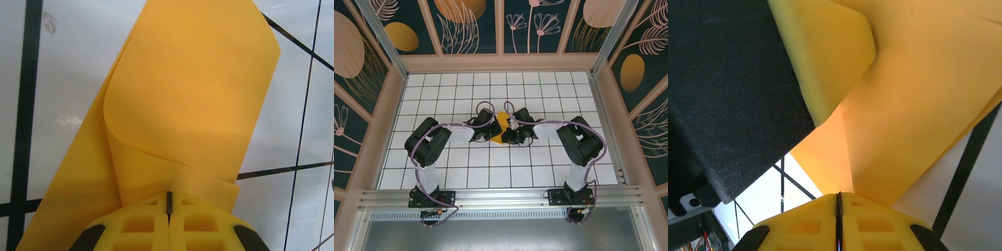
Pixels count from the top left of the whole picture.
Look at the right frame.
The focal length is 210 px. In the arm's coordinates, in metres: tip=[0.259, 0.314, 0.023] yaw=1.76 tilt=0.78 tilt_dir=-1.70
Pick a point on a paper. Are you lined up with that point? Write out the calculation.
Paper: at (918, 104)
Spot straight below the gripper: (856, 193)
Error right in the picture ≈ 0.029 m
Error up in the picture ≈ 0.045 m
Picture right, in the arm's axes = (cos(yaw), sin(yaw)) = (cos(1.76), sin(1.76)) = (-0.188, 0.982)
Picture up, in the arm's axes = (-sin(yaw), cos(yaw)) = (-0.982, -0.188)
Move = error right · picture right + error up · picture up = 0.029 · (-0.188, 0.982) + 0.045 · (-0.982, -0.188) = (-0.050, 0.020) m
Goal = tip + move = (0.259, 0.314) + (-0.050, 0.020) = (0.209, 0.334) m
Length of the move = √((-0.050)² + 0.020²) = 0.054 m
Lined up (within 0.02 m)? 0.054 ≥ 0.02, so no
